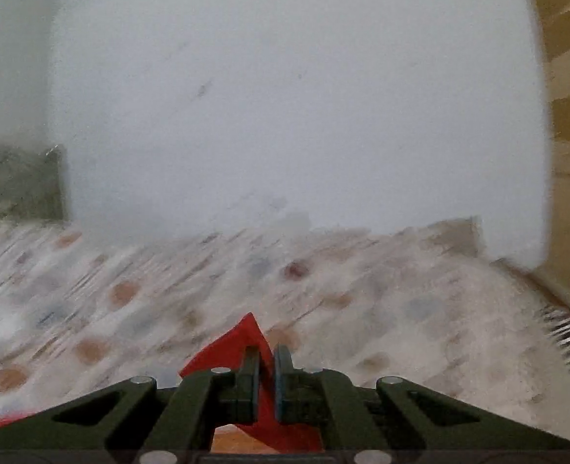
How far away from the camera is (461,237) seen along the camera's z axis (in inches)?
40.10

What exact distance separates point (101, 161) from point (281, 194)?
3.088 ft

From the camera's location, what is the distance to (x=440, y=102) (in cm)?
121.3

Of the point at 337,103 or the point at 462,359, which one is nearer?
the point at 462,359

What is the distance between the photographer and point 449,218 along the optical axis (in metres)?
1.285

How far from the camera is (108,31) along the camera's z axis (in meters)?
1.494

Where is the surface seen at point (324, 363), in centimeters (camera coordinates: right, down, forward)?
(5.2, 16.8, 44.6)

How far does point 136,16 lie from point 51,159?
87.6cm

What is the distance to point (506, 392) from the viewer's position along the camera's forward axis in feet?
1.152

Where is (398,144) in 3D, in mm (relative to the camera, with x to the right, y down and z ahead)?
(422, -330, 1289)

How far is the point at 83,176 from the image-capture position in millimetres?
1696

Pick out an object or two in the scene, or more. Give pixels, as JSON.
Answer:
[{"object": "red sleeve cuff", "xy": [235, 345]}]

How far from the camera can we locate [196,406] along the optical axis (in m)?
0.073

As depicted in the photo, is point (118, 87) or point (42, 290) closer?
point (42, 290)

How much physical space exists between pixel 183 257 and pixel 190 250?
41 mm

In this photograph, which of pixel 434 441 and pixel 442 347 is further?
pixel 442 347

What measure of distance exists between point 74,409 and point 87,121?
6.325 feet

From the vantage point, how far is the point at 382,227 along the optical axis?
1.367 m
